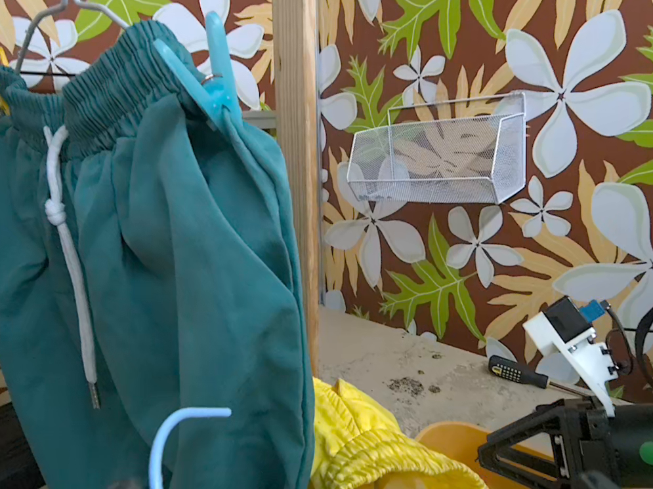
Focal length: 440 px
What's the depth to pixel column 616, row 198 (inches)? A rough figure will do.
25
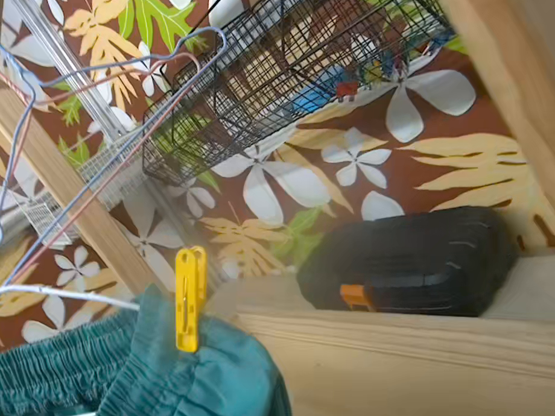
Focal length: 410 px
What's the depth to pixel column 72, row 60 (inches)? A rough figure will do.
33
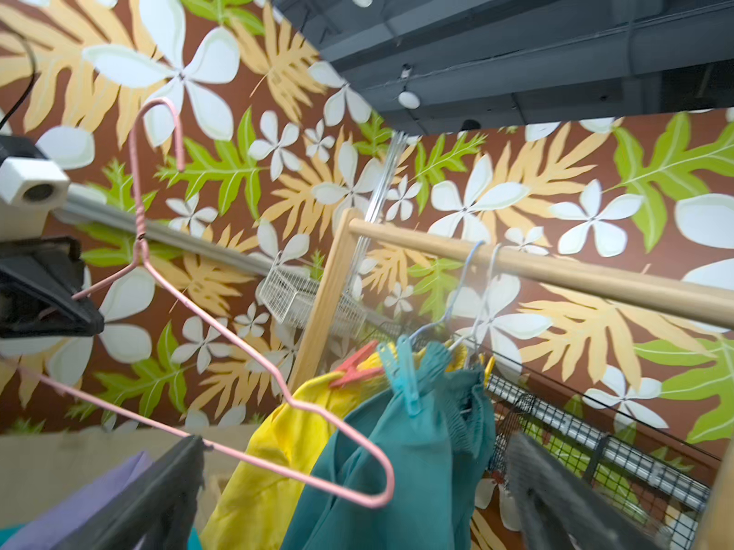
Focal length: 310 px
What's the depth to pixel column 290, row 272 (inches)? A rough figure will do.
34
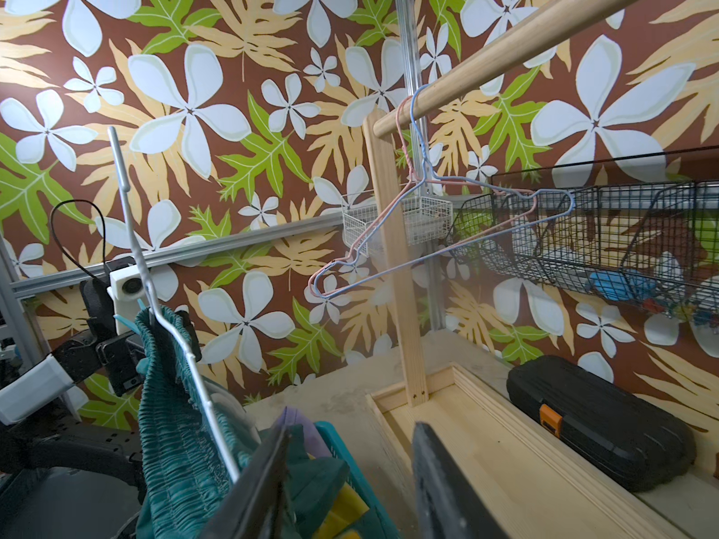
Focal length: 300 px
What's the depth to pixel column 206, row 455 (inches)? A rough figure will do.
10
